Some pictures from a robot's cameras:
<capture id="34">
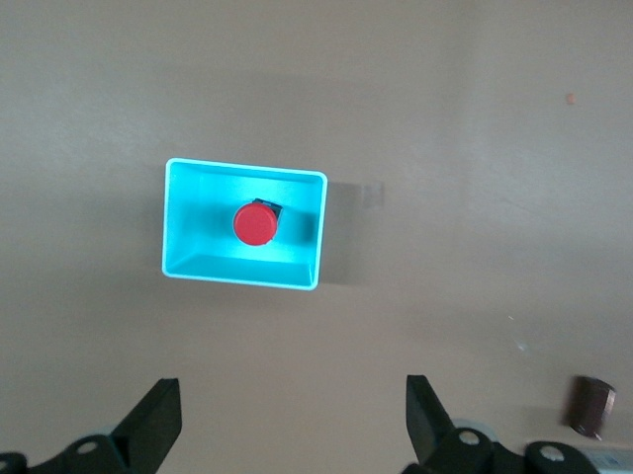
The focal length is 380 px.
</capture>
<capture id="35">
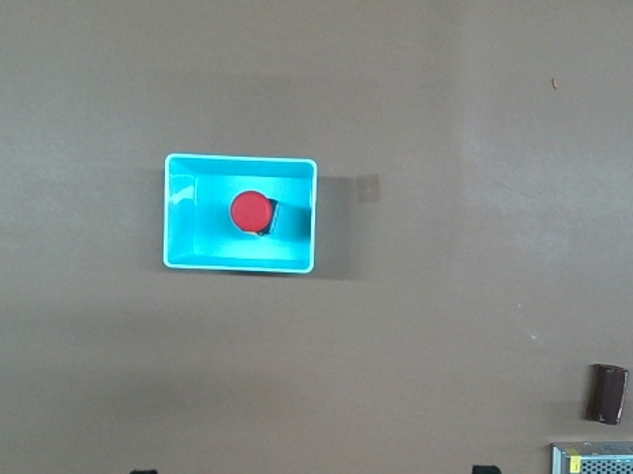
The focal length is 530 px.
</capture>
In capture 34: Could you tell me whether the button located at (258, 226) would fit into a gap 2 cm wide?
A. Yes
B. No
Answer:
B.
